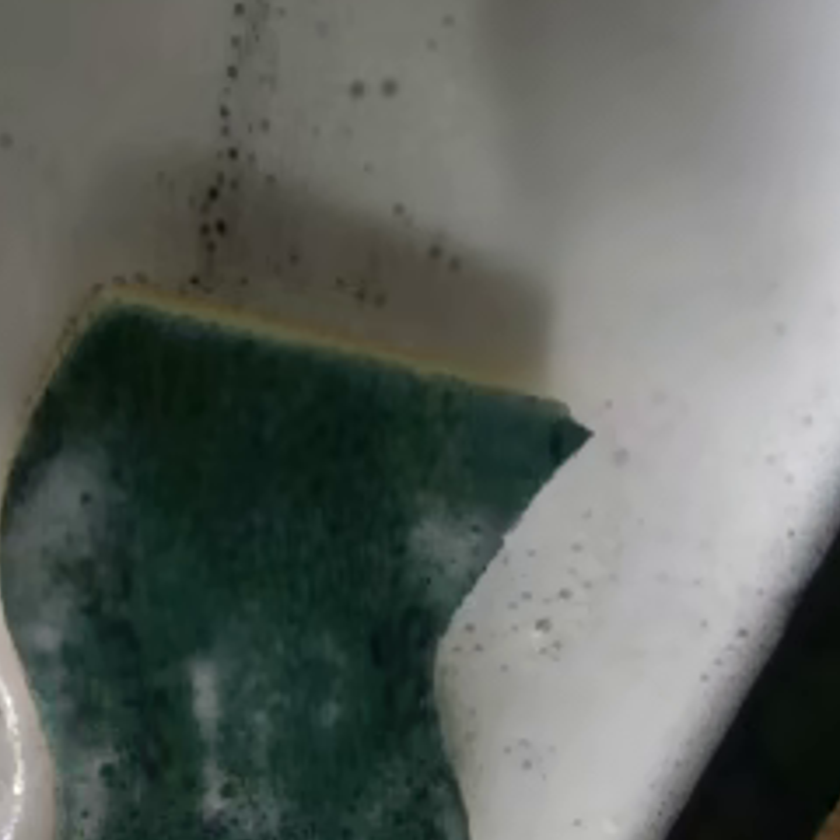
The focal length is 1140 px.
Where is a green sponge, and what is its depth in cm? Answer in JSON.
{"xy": [271, 488], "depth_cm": 15.3}
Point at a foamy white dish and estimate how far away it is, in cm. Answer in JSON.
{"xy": [621, 176], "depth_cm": 16.7}
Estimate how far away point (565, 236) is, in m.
0.169
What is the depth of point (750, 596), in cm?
18.8
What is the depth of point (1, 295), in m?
0.164
